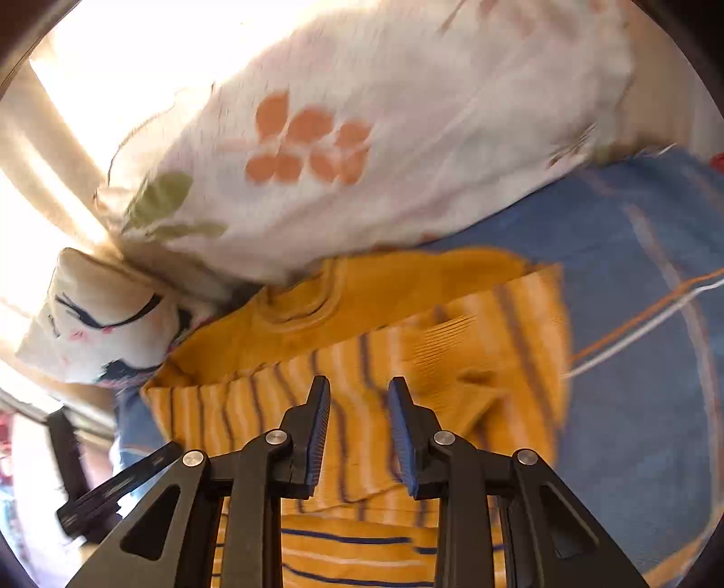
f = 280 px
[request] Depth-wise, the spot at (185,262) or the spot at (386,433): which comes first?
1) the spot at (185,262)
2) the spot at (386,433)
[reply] 2
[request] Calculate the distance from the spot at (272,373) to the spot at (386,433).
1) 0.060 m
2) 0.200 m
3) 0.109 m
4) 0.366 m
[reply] 3
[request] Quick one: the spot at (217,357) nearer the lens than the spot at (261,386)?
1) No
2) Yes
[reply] 1
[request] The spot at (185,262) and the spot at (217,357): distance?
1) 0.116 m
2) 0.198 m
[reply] 1
